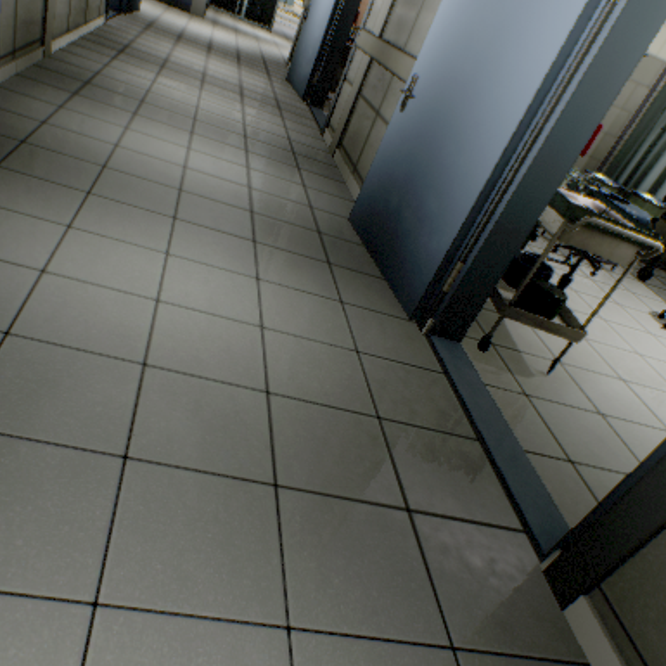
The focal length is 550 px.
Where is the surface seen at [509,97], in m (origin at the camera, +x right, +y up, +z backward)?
(0.82, 1.10, -2.91)

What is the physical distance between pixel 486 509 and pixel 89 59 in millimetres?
5978

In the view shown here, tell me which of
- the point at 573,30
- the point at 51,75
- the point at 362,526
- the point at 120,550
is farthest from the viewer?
the point at 51,75

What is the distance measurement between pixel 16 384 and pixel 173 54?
24.4 feet

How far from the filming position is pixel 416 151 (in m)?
3.66

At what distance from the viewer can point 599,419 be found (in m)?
3.22

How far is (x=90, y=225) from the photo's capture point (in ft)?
9.25

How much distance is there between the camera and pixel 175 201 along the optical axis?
139 inches

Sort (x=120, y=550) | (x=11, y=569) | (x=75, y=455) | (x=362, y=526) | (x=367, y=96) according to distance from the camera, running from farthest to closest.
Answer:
(x=367, y=96), (x=362, y=526), (x=75, y=455), (x=120, y=550), (x=11, y=569)

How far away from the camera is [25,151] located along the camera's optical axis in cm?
329

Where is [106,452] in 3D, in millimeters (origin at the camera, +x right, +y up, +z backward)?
(-710, -376, -1624)

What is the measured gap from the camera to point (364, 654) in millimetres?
1413

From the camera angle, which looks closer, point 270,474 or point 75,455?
point 75,455

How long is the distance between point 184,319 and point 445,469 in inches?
50.6

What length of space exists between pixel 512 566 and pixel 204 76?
7.13m

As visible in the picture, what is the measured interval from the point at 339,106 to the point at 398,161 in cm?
304

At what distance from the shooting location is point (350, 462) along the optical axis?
206 centimetres

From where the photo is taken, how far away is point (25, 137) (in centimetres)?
347

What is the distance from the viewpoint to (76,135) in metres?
3.84

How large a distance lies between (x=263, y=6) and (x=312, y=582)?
1715 cm

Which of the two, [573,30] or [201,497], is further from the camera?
[573,30]

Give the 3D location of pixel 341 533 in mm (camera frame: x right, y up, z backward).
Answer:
(22, -654, -1742)

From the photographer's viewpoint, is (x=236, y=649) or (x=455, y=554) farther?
(x=455, y=554)
